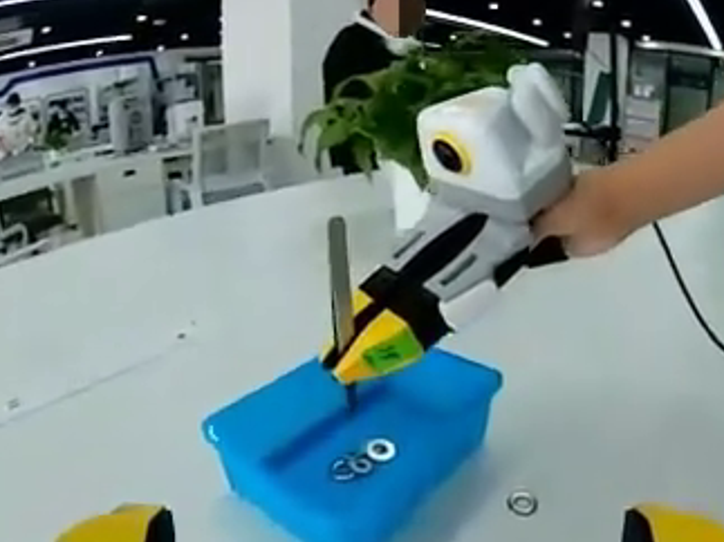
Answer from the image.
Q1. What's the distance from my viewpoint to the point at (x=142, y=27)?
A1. 504.5cm

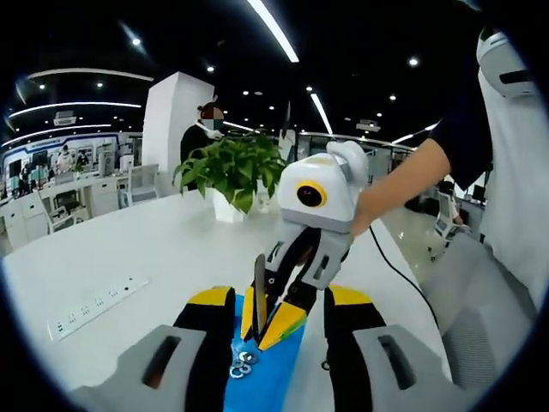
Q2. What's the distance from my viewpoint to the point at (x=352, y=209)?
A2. 15.2cm

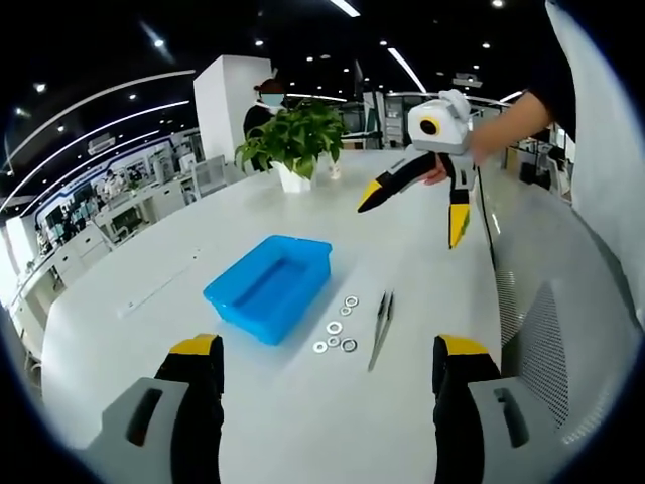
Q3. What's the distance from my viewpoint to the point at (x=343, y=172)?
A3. 96.3cm

